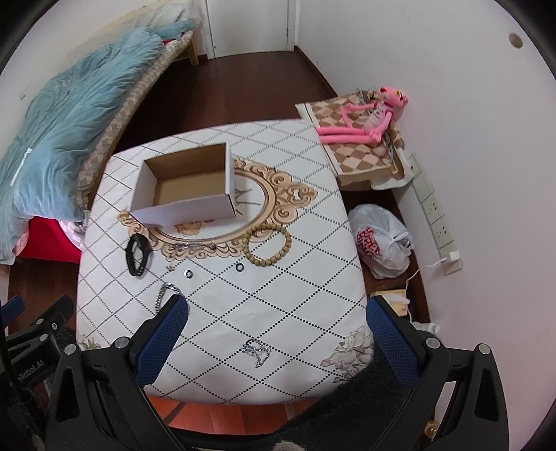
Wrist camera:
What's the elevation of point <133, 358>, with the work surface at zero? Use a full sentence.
Relative to the work surface, the height of point <133, 358> is 261 mm.
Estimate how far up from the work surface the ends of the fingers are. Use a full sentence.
To bring its tips level with the work surface, the hand must descend 198 mm.
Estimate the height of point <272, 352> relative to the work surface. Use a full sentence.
Measured up from the work surface, point <272, 352> is at 0 mm.
